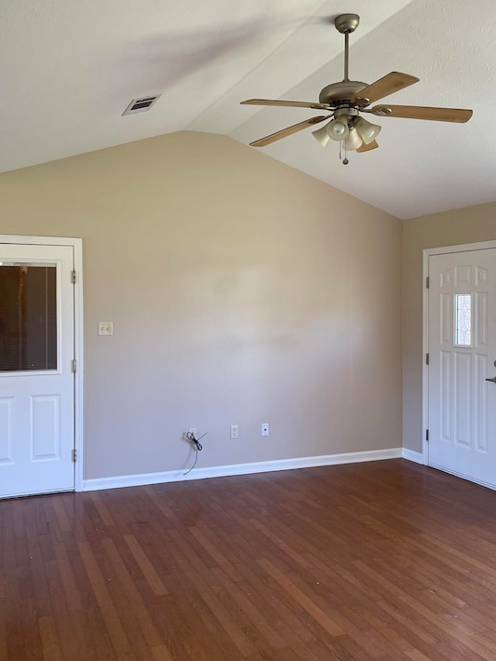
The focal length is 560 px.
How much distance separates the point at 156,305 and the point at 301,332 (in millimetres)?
1421

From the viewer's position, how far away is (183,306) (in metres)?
4.93

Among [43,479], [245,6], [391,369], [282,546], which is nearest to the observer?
[245,6]

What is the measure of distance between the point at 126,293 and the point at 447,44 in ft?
9.81

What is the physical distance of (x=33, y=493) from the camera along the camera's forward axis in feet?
14.8

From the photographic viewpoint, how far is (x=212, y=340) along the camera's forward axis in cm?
504

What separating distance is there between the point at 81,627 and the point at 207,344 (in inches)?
107

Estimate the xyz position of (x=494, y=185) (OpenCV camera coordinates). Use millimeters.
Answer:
(1919, -1129, 4410)

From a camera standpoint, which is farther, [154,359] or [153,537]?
[154,359]

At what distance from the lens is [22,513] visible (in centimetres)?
413

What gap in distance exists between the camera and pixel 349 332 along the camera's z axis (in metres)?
5.58

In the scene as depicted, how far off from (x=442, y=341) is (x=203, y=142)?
285cm

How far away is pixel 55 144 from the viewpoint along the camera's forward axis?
393 centimetres

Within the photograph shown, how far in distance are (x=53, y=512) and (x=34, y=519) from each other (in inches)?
6.9

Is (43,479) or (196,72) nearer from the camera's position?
(196,72)

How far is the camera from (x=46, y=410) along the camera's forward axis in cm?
454

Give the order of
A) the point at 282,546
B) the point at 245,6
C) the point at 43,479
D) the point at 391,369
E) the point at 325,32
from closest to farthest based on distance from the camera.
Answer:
1. the point at 245,6
2. the point at 325,32
3. the point at 282,546
4. the point at 43,479
5. the point at 391,369

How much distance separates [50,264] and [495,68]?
340 centimetres

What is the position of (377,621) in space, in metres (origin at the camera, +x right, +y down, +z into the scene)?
(0.62, 1.40, 2.78)

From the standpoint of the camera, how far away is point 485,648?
2.57 m

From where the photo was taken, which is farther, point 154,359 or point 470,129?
point 154,359

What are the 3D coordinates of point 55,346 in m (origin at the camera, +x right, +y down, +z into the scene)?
(-1.57, 0.13, 4.56)

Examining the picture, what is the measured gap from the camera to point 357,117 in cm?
271
